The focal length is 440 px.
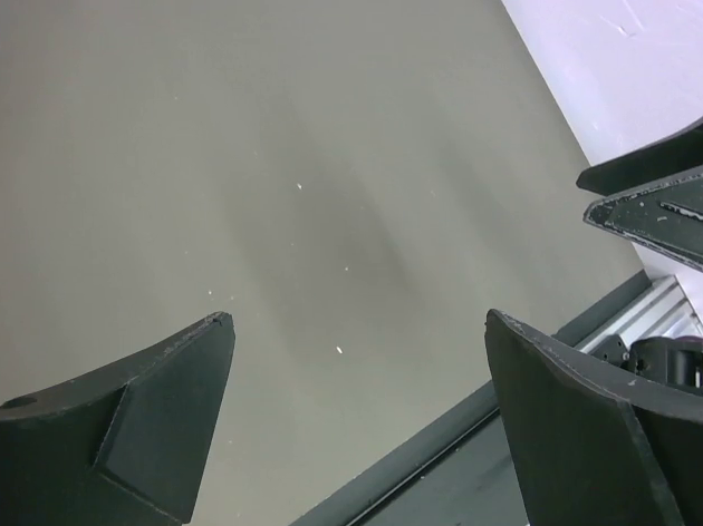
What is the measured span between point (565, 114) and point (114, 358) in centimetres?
82.2

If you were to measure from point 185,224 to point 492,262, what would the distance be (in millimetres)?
385

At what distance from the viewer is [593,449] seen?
7.9 centimetres

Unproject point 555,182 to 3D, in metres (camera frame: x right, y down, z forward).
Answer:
(0.320, -0.127, 0.679)

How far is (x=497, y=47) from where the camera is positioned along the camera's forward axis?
0.715 meters

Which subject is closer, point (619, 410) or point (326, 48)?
point (619, 410)

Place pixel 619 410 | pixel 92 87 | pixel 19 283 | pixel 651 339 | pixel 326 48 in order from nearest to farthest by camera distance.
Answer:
pixel 619 410, pixel 19 283, pixel 92 87, pixel 651 339, pixel 326 48

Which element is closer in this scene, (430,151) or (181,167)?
(181,167)

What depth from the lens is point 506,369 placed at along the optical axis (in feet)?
0.418

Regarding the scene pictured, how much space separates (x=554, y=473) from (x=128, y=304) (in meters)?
0.385

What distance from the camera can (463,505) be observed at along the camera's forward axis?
0.470 meters

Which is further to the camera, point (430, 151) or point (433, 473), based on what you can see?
point (430, 151)

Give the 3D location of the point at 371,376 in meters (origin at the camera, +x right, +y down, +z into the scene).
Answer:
(0.021, 0.122, 0.468)

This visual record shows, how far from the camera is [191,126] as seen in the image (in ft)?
1.514

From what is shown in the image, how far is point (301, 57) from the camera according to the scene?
21.44 inches

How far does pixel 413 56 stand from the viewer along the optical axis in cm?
62.6

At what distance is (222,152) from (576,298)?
0.522 meters

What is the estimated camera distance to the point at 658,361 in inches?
18.53

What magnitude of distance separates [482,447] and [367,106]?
0.443 m

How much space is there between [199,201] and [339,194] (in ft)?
0.520

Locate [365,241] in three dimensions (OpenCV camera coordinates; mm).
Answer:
(16, -25, 509)

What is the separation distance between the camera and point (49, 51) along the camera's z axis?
42.3 centimetres

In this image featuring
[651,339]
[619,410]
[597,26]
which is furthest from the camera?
[597,26]
